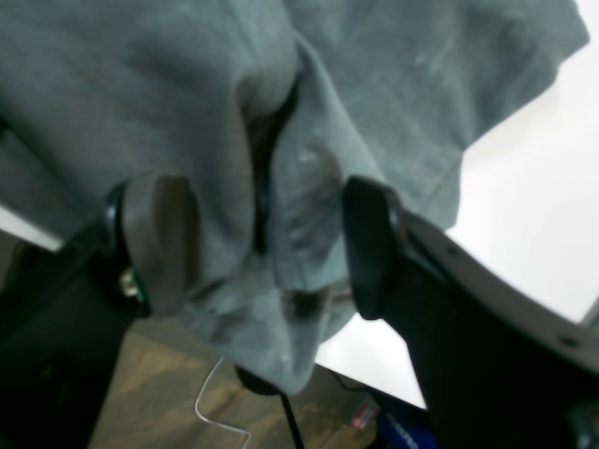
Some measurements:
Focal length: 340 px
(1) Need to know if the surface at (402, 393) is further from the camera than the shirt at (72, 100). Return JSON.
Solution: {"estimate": true}
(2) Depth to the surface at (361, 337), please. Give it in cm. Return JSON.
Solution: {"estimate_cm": 18}
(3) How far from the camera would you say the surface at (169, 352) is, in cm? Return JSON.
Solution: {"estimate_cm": 91}
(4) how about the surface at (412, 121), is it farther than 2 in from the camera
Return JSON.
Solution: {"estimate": true}
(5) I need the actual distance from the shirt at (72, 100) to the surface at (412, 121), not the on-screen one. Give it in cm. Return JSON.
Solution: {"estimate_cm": 11}
